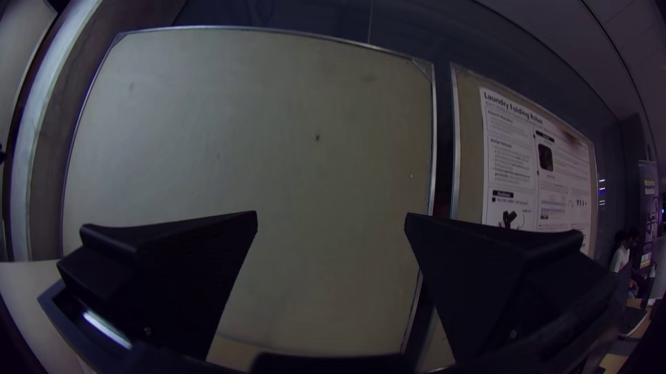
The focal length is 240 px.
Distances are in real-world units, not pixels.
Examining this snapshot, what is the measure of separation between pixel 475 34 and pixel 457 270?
2.36 meters

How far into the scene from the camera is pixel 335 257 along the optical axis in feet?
2.07

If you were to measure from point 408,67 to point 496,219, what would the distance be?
2.097 feet

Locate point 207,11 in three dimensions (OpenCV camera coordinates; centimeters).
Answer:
(-88.7, -104.6, 128.8)

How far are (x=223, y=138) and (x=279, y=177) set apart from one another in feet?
0.71

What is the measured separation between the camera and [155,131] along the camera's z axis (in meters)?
0.65

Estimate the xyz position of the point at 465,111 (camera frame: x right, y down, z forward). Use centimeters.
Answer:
(47.9, -16.8, 74.6)

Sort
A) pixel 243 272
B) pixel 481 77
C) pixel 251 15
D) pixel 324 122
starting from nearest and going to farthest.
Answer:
pixel 243 272 < pixel 324 122 < pixel 481 77 < pixel 251 15

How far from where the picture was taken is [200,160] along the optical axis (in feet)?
2.14

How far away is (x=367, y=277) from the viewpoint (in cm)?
62.4

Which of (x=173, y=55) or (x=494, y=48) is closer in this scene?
(x=173, y=55)

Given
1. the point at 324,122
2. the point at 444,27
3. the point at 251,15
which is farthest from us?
the point at 444,27

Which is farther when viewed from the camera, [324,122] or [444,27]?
[444,27]

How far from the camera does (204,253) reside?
2.53 inches

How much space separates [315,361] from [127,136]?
3.190 ft

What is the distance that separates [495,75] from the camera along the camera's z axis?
1.56 meters

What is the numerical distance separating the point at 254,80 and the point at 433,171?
0.65m

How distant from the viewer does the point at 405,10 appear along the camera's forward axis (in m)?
1.61

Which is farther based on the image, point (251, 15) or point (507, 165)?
point (251, 15)

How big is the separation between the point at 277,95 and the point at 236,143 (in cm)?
19.6

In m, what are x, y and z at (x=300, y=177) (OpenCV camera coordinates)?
(-0.090, 0.056, 0.673)

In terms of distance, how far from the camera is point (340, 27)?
4.660 ft

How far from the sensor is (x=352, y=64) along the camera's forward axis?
0.78 meters
